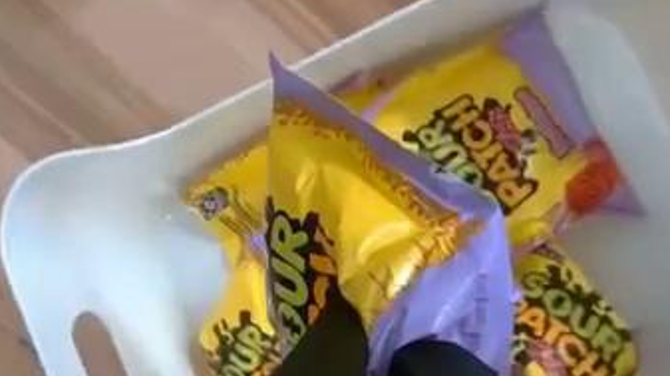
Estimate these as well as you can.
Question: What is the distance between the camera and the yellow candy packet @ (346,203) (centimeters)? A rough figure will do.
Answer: about 10 centimeters

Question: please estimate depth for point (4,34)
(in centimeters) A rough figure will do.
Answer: about 26 centimeters

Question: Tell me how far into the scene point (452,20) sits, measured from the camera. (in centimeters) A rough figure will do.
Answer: about 19 centimeters

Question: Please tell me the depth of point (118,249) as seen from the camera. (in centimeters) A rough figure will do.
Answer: about 21 centimeters

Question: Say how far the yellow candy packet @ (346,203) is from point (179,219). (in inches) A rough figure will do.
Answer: about 6 inches

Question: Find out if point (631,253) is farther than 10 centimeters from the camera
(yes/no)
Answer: yes

